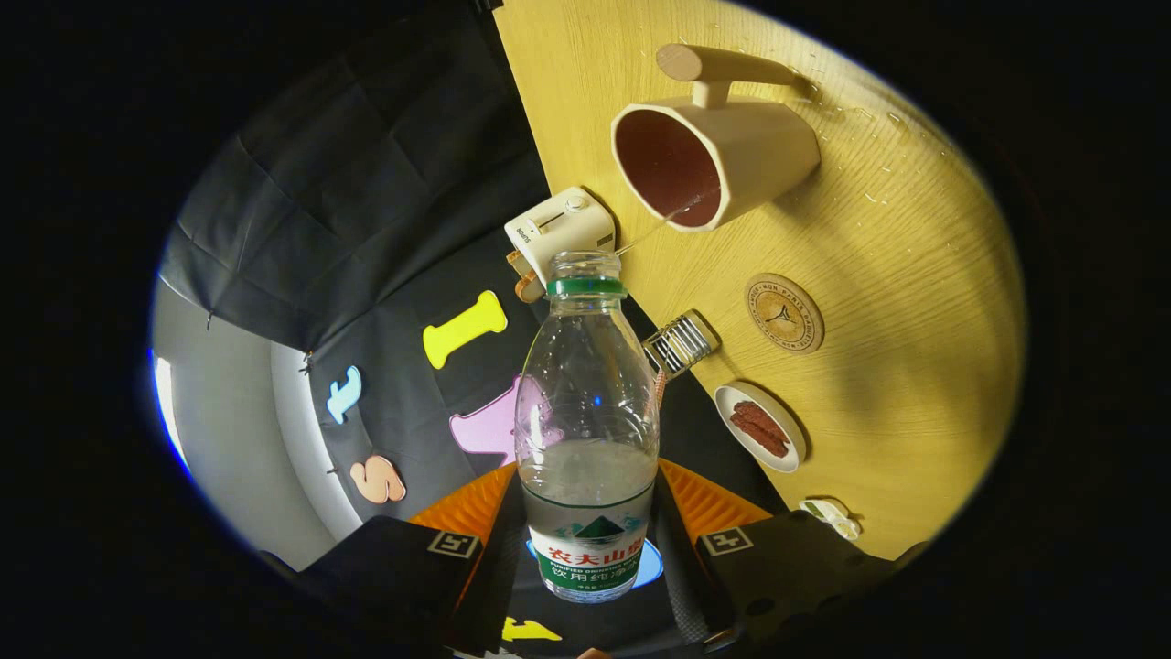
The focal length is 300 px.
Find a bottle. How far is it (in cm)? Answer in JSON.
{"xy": [587, 408], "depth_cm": 10.0}
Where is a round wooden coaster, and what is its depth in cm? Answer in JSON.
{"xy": [782, 309], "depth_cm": 26.8}
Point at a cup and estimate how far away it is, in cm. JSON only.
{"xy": [714, 154], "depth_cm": 9.4}
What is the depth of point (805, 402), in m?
0.306
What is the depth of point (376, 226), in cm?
72.5
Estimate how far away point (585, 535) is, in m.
0.094
